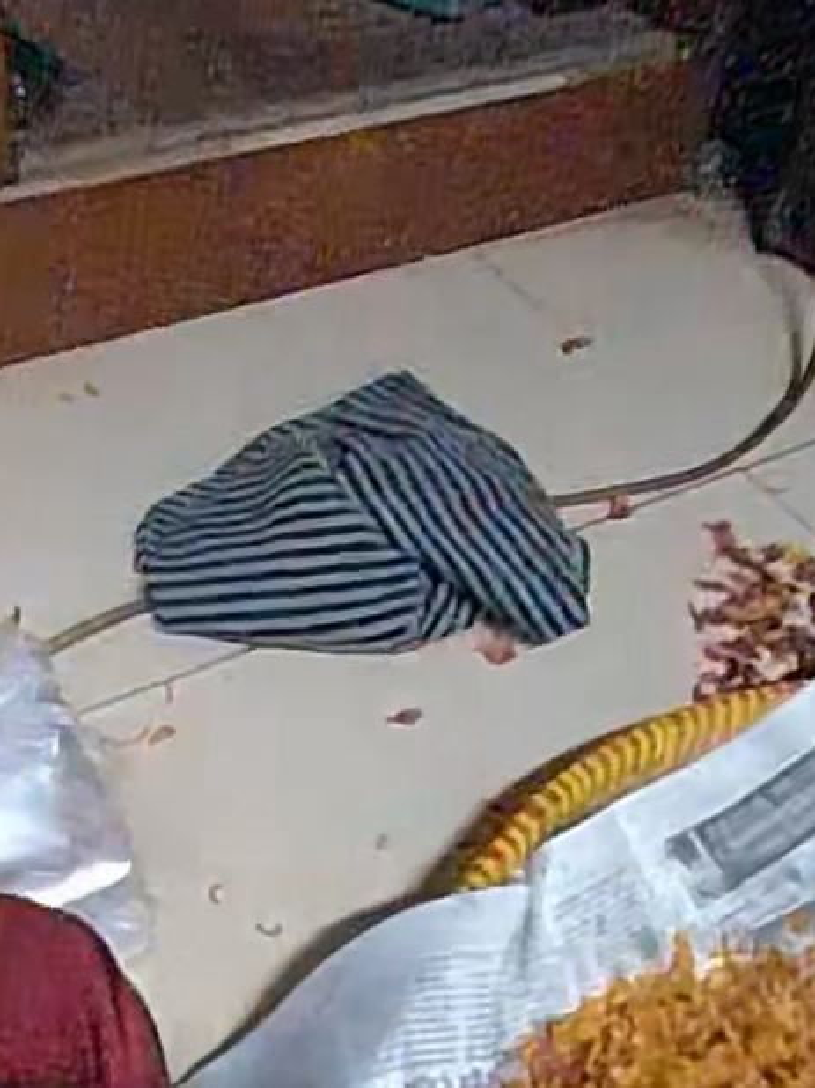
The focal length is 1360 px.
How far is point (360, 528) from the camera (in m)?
0.751
